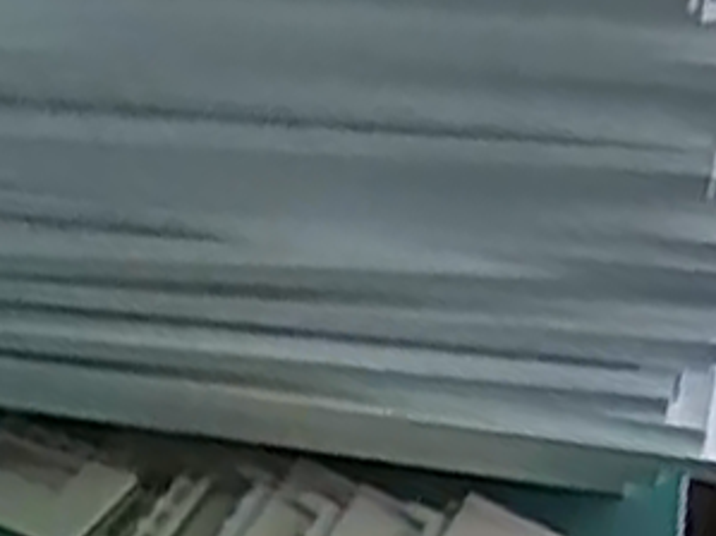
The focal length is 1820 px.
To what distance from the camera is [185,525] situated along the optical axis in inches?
24.64

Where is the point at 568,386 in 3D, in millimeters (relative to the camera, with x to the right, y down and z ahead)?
(67, 38, 578)

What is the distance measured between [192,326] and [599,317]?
5.10 inches

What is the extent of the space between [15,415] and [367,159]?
0.189m

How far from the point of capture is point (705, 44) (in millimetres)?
494

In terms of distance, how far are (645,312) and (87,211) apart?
17.5 centimetres

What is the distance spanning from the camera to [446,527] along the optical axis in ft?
2.050

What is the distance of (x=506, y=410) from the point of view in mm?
581

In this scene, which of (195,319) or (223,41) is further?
(195,319)

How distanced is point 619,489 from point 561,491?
0.024 metres

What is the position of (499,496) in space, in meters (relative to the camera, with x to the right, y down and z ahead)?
(0.049, 0.079, 0.626)

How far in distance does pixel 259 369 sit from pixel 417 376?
0.169 ft

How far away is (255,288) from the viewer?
57.7cm

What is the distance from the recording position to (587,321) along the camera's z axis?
56.7cm

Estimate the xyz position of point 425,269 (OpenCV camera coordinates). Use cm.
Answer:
(2.1, 0.0, 56.5)

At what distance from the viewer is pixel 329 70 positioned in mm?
522

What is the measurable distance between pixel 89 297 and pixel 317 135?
0.099m

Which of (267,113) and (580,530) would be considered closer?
(267,113)

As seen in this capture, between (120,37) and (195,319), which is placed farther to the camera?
(195,319)

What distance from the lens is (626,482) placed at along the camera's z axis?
1.957 feet

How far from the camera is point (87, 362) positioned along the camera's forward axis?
0.597 metres
